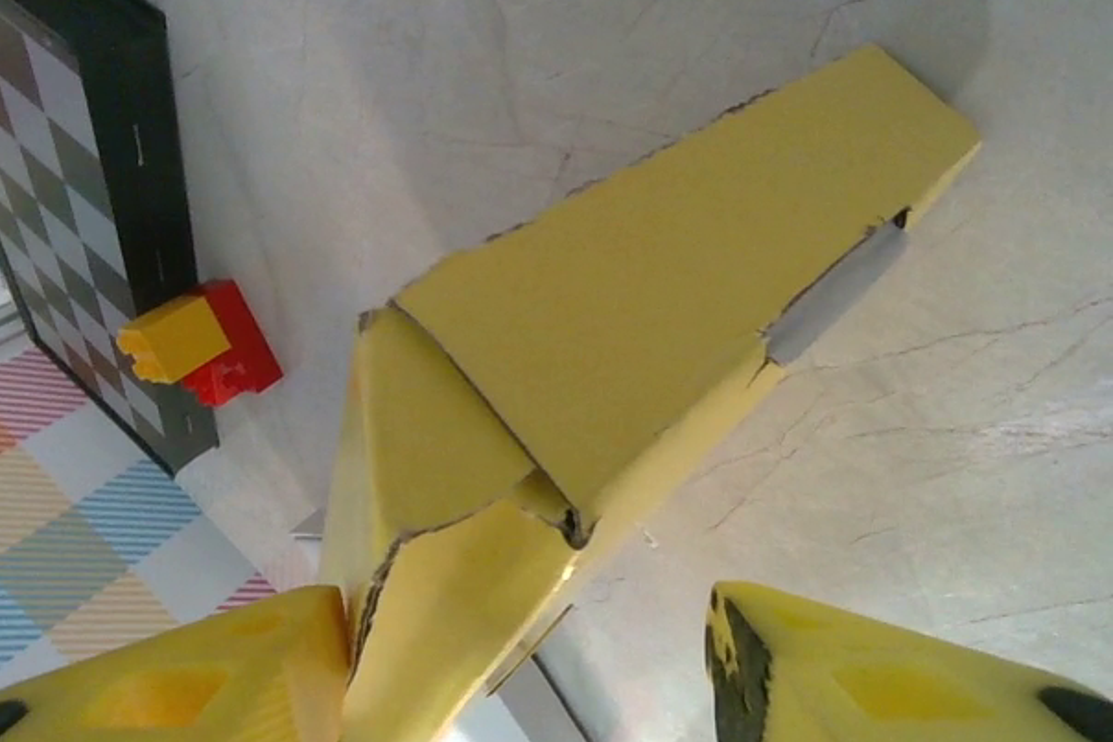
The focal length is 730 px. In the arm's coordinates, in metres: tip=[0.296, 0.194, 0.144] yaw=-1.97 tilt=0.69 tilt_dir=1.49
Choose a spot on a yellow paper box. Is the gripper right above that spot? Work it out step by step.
Yellow paper box: pixel (553, 376)
Where the gripper would land: (526, 619)
Error right in the image ≈ -0.005 m (as if seen from straight overhead; perspective puts the point's pixel right of the landing spot)
Error up in the image ≈ 0.029 m
Image right, in the arm's axes = (cos(yaw), sin(yaw)) = (cos(-1.97), sin(-1.97)) = (-0.389, -0.921)
Image up, in the arm's axes = (-sin(yaw), cos(yaw)) = (0.921, -0.389)
Move = error right × image right + error up × image up = -0.005 × (-0.389, -0.921) + 0.029 × (0.921, -0.389) = (0.029, -0.007) m
Target = tip + move = (0.296, 0.194) + (0.029, -0.007) = (0.325, 0.187) m
Distance to move = √(0.029² + (-0.007)²) = 0.030 m
Lined up (within 0.02 m)? 0.030 ≥ 0.02, so no
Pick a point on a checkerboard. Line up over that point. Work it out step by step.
Checkerboard: pixel (10, 81)
Where the gripper would land: (526, 619)
Error right in the image ≈ -0.368 m
Error up in the image ≈ -0.018 m (as if seen from straight overhead; perspective puts the point's pixel above the landing spot)
Image right, in the arm's axes = (cos(yaw), sin(yaw)) = (cos(-1.97), sin(-1.97)) = (-0.389, -0.921)
Image up, in the arm's axes = (-sin(yaw), cos(yaw)) = (0.921, -0.389)
Move = error right × image right + error up × image up = -0.368 × (-0.389, -0.921) + (-0.018) × (0.921, -0.389) = (0.127, 0.346) m
Target = tip + move = (0.296, 0.194) + (0.127, 0.346) = (0.423, 0.540) m
Distance to move = √(0.127² + 0.346²) = 0.369 m
Lined up to begin with (within 0.02 m)? 0.369 ≥ 0.02, so no
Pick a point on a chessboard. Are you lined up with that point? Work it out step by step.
Chessboard: pixel (91, 251)
Where the gripper would land: (526, 619)
Error right in the image ≈ -0.364 m
Error up in the image ≈ -0.110 m (as if seen from straight overhead; perspective puts the point's pixel above the landing spot)
Image right, in the arm's axes = (cos(yaw), sin(yaw)) = (cos(-1.97), sin(-1.97)) = (-0.389, -0.921)
Image up, in the arm's axes = (-sin(yaw), cos(yaw)) = (0.921, -0.389)
Move = error right × image right + error up × image up = -0.364 × (-0.389, -0.921) + (-0.110) × (0.921, -0.389) = (0.040, 0.378) m
Target = tip + move = (0.296, 0.194) + (0.040, 0.378) = (0.336, 0.572) m
Distance to move = √(0.040² + 0.378²) = 0.380 m
Lined up (within 0.02 m)? 0.380 ≥ 0.02, so no
